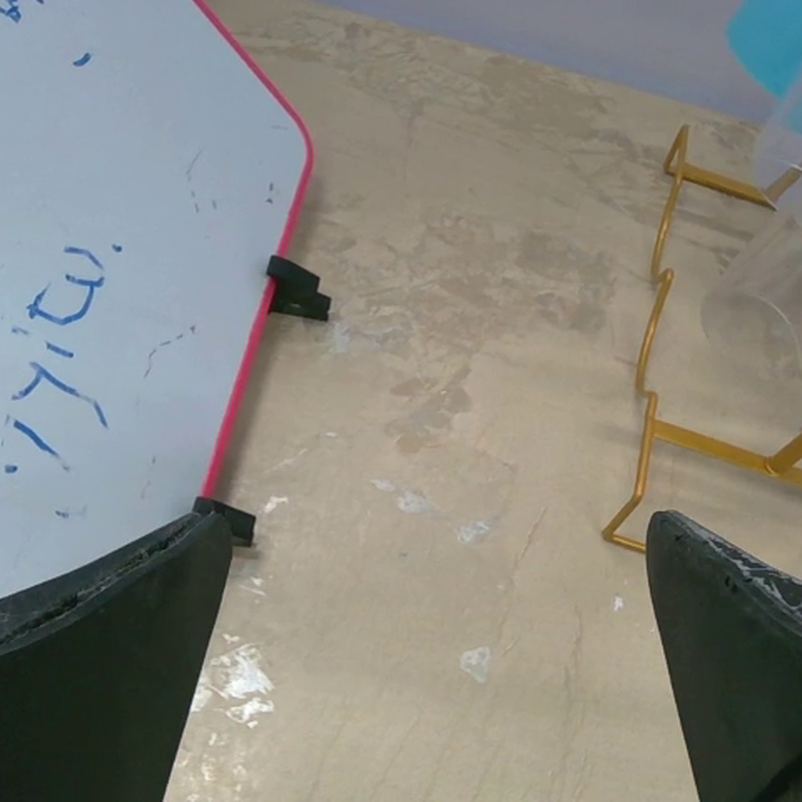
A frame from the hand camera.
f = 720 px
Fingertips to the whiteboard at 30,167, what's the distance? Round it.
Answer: 10 inches
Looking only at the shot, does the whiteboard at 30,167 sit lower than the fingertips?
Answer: no
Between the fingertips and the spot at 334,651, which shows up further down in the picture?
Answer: the spot at 334,651
